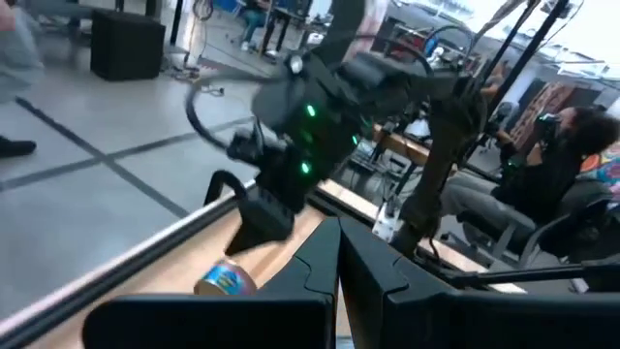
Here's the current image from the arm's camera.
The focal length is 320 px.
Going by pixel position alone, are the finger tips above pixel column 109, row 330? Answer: yep
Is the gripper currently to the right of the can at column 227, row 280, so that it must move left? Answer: yep
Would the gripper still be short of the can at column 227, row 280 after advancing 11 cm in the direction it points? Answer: yep
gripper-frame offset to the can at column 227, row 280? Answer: 12.2 cm to the left / 21.1 cm down / 24.1 cm forward
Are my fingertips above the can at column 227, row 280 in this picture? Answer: yep
